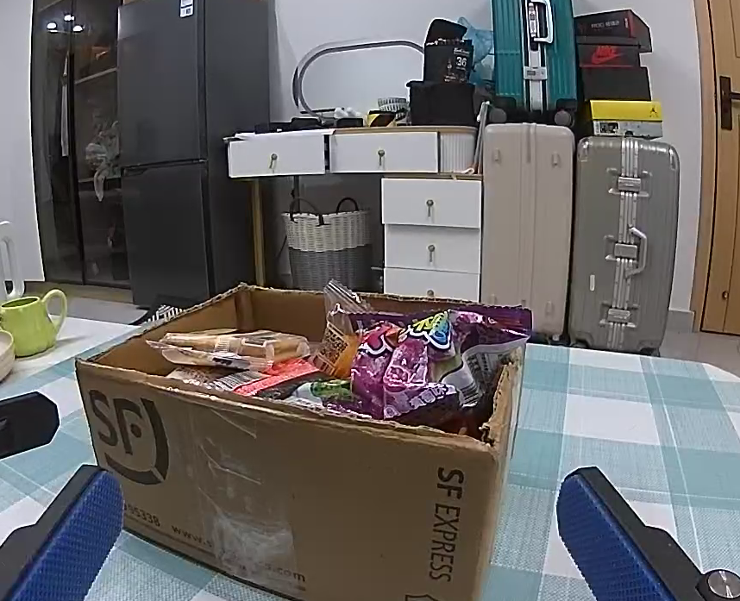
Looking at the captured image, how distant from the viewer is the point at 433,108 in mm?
2043

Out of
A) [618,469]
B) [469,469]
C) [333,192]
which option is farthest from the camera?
[333,192]

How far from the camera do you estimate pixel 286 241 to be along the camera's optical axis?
2430 mm

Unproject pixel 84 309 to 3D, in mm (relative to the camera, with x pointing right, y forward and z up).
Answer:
(-1705, 2852, -44)

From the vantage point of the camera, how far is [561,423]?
1.431 feet

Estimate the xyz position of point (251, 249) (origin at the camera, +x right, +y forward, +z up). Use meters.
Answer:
(-0.643, 2.833, 0.280)

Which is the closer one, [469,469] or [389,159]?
[469,469]

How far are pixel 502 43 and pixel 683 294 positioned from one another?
5.286ft

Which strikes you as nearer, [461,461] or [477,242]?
[461,461]

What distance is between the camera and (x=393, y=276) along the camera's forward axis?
2214mm

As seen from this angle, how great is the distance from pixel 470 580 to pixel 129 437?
0.601ft

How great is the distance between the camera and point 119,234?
117.98 inches

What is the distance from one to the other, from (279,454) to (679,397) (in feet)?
1.454

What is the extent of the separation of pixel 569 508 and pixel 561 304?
1968 mm

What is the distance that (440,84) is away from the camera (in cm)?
199.7

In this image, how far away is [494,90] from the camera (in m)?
1.949

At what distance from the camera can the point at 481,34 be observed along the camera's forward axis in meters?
2.002

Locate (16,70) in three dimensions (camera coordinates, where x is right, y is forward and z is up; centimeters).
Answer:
(-246.1, 287.5, 167.5)

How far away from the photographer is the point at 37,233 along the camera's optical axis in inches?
125.16

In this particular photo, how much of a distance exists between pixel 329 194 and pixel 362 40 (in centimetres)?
87.1

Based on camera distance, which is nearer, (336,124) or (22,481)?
(22,481)

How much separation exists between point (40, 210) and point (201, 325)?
367.1 centimetres

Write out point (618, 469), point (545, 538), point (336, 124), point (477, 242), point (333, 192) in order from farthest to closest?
1. point (333, 192)
2. point (336, 124)
3. point (477, 242)
4. point (618, 469)
5. point (545, 538)
